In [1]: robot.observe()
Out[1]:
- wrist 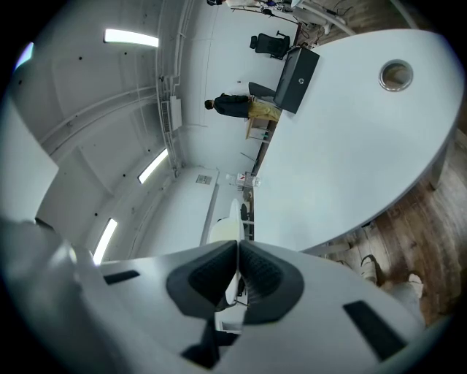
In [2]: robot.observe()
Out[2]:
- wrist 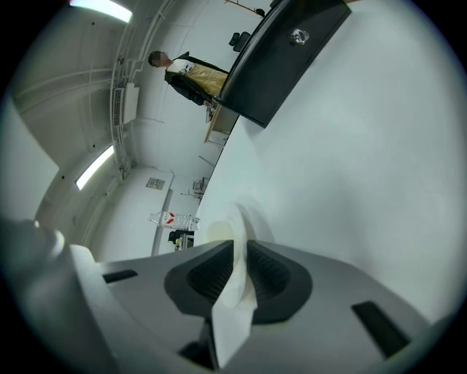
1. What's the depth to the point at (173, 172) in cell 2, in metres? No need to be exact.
~3.3 meters
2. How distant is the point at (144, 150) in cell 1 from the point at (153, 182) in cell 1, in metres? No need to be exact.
~0.9 meters
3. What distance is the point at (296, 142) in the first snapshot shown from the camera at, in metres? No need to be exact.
~0.4 meters
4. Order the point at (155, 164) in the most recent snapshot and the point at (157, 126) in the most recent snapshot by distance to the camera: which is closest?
the point at (157, 126) in the most recent snapshot
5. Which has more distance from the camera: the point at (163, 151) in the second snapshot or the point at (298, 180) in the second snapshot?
the point at (163, 151) in the second snapshot
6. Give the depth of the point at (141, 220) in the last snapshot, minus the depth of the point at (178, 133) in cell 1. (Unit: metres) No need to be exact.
-1.0 meters
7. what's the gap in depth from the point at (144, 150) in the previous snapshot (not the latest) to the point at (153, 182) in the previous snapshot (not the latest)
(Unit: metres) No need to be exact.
~0.5 meters
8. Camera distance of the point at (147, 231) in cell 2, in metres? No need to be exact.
~2.0 meters
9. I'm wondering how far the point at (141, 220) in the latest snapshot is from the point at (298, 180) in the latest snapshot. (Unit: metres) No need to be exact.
~3.1 meters
